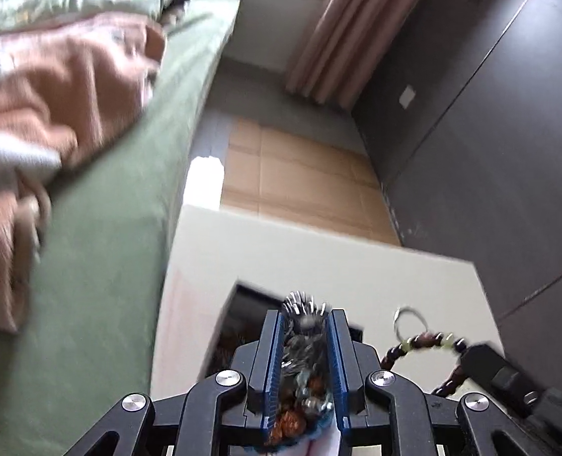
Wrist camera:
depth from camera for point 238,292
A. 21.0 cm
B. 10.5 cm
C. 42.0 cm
A.
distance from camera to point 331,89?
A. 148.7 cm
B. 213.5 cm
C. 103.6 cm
A.
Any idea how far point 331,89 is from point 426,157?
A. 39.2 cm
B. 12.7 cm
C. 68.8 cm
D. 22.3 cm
C.
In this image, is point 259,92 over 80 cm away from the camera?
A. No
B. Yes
B.
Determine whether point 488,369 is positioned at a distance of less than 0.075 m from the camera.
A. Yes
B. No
B.
